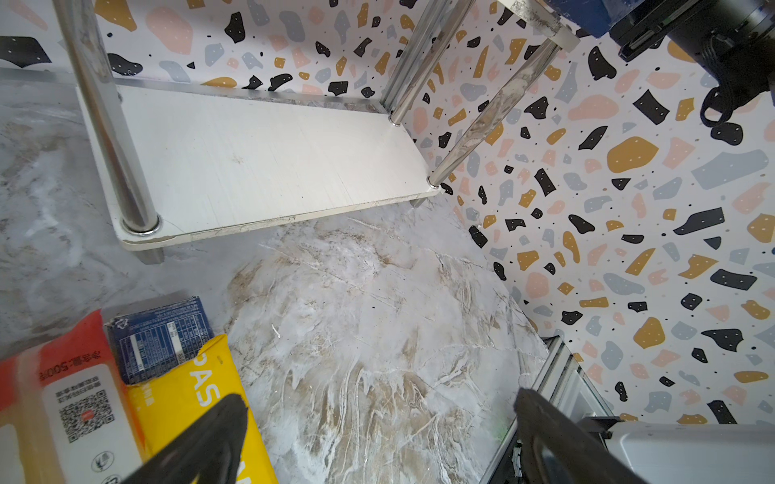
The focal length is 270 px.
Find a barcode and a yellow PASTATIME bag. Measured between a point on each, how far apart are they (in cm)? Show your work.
Barcode: at (87, 414), depth ~ 18.8 cm
Yellow PASTATIME bag: at (170, 400), depth ~ 22.4 cm
Difference across the image ~ 3.2 cm
Depth difference = 22.4 - 18.8 = 3.6 cm
Straight-line distance = sqrt(difference across the image**2 + depth difference**2) = sqrt(3.2**2 + 3.6**2) = 4.8 cm
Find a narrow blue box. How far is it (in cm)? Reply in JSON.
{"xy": [157, 338], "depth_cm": 25.4}
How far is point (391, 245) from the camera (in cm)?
50.5
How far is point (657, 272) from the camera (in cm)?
49.6
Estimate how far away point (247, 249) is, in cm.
36.9
